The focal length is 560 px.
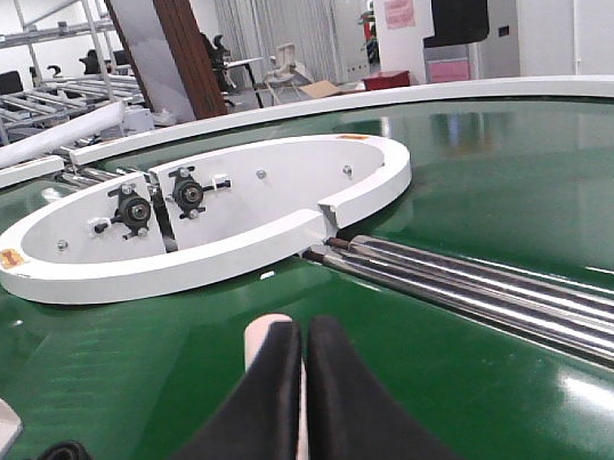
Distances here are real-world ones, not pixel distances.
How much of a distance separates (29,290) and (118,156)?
98.0cm

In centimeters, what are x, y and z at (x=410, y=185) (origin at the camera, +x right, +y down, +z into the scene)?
(15.7, -6.8, 85.8)

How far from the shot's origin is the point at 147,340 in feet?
1.773

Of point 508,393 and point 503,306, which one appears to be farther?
point 503,306

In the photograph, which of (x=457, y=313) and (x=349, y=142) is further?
(x=349, y=142)

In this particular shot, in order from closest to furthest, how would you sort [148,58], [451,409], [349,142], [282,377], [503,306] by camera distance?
[282,377] → [451,409] → [503,306] → [349,142] → [148,58]

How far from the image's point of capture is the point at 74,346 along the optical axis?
55.4 cm

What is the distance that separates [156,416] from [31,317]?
28.7 cm

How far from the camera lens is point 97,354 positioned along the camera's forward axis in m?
0.532

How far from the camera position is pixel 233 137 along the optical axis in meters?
1.569

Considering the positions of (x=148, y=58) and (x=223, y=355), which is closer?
(x=223, y=355)

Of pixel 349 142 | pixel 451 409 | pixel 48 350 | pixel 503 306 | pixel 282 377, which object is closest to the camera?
pixel 282 377

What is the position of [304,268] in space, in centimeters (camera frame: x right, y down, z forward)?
(-0.3, 4.3, 63.0)

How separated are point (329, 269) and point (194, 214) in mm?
594

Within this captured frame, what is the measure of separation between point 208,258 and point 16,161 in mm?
1493

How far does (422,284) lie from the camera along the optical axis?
0.548 metres

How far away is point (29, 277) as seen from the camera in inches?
25.69

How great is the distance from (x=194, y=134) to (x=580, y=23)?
2.641 meters

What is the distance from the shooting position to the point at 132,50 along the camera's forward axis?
2.295 meters

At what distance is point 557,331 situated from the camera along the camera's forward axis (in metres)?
0.438

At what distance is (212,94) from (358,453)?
211.9 centimetres

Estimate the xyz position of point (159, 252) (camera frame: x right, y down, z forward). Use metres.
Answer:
(-0.292, 0.045, 1.115)

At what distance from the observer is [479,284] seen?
527 millimetres
